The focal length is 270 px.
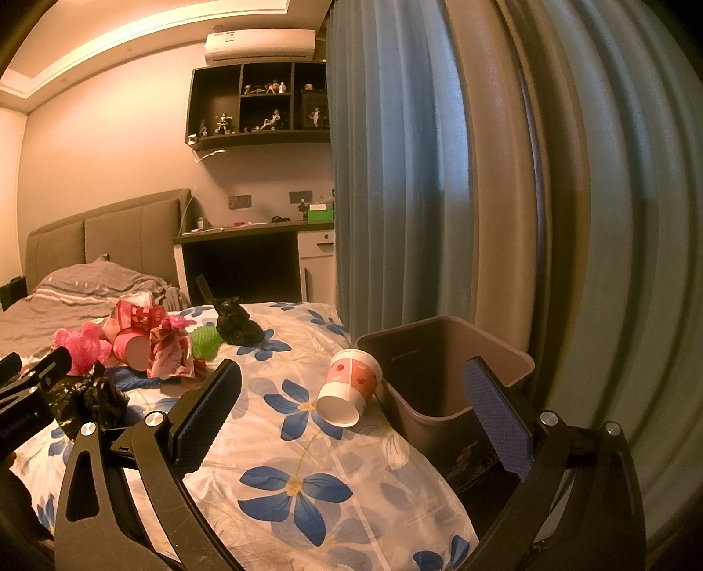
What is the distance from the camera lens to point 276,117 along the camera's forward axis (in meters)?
1.560

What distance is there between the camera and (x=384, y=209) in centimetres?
88.5

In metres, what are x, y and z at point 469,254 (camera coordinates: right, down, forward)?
(0.294, -0.081, 0.629)

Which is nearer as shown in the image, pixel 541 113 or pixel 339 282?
pixel 541 113

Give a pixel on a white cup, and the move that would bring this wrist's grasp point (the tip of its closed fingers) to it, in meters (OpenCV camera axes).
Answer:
[349, 388], offset (-0.002, 0.073, 0.154)

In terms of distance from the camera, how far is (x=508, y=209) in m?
0.443

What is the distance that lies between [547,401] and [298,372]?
523 mm

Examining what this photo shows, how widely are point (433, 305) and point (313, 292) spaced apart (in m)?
0.882

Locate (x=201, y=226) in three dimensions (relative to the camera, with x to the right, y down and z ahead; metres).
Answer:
(-1.051, -0.429, 1.682)

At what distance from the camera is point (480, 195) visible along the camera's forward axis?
515 mm

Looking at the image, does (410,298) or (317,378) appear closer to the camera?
(317,378)

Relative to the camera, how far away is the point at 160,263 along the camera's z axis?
56.91 inches

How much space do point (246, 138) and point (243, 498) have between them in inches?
74.88

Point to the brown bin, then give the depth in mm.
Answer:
(443, 365), 535 mm

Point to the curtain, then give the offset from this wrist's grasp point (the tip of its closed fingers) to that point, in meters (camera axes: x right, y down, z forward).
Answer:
(395, 176), offset (0.140, -0.389, 0.675)

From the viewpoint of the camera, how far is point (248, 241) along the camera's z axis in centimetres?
162.3

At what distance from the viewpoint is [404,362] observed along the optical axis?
0.501 m

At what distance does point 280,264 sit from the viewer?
5.412 feet

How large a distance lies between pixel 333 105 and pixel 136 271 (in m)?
1.609

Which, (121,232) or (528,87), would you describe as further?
(121,232)
